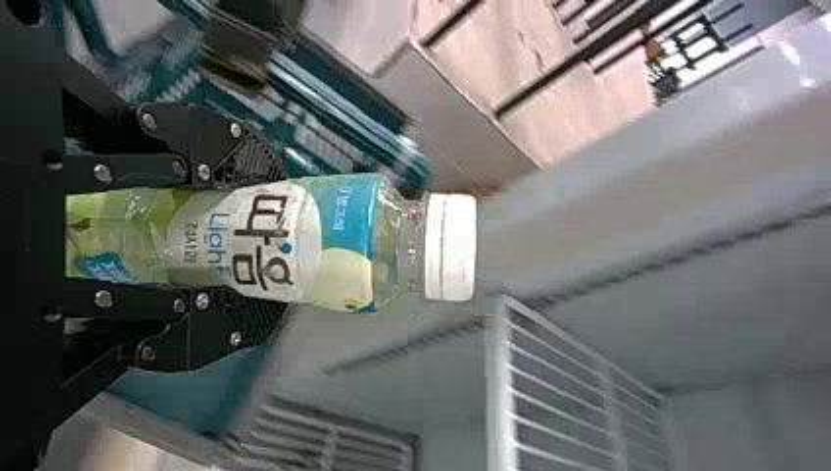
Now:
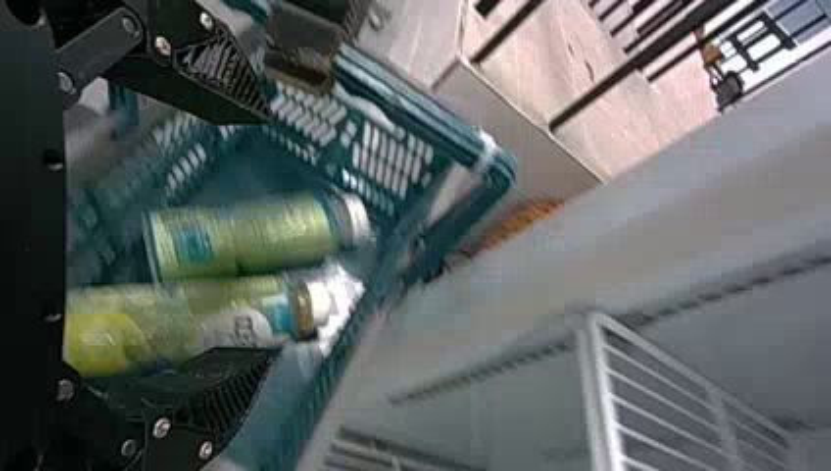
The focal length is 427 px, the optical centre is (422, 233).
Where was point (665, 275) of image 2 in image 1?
[561, 264]
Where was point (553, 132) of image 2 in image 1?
[498, 119]
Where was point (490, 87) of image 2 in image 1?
[439, 71]
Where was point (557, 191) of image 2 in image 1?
[499, 176]
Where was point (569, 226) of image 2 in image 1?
[483, 219]
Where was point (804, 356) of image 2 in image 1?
[674, 333]
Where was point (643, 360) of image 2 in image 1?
[546, 335]
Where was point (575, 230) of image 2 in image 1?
[487, 223]
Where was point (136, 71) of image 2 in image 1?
moved
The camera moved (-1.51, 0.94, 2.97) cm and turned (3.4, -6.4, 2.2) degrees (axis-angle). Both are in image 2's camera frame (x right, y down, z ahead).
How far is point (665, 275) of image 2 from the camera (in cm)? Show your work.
Match in image 1: (561, 264)
Lens distortion: small
Corrected for the turn = (561, 264) rotated by (-3.4, 6.4, -2.2) degrees = (619, 285)
Shift in x = 619 - 665 = -46 px
Pixels from centre = 619 - 422 = 197 px
Depth = (focal length * move right - pixels from centre * move ahead) / shift = (427 * (-1.51) - 197 * 2.97) / (-46) = (-644.77 - 585.09) / (-46) = -1229.86 / (-46) = 26.7 cm
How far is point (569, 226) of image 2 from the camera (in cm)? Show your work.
Match in image 1: (483, 219)
Lens distortion: small
Corrected for the turn = (483, 219) rotated by (-3.4, 6.4, -2.2) degrees = (533, 241)
Shift in x = 533 - 569 = -36 px
Pixels from centre = 533 - 422 = 111 px
Depth = (focal length * move right - pixels from centre * move ahead) / shift = (427 * (-1.51) - 111 * 2.97) / (-36) = (-644.77 - 329.67) / (-36) = -974.44 / (-36) = 27.1 cm
